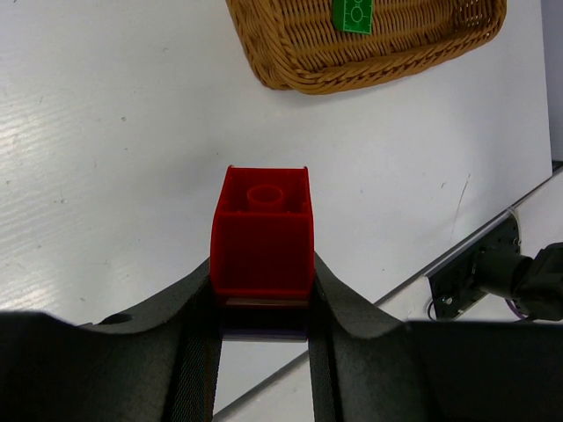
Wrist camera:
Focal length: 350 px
3D distance between point (220, 112) and point (405, 143):
227 millimeters
depth at point (405, 143):
404 millimeters
point (220, 112) range from camera:
295 millimeters
deeper of point (67, 119) and point (384, 149):
point (384, 149)
line length point (384, 149) to point (408, 120):
49 millimeters
sensor-to-point (183, 175) distance:
288 millimeters
lens-to-point (408, 120) distance:
401 millimeters
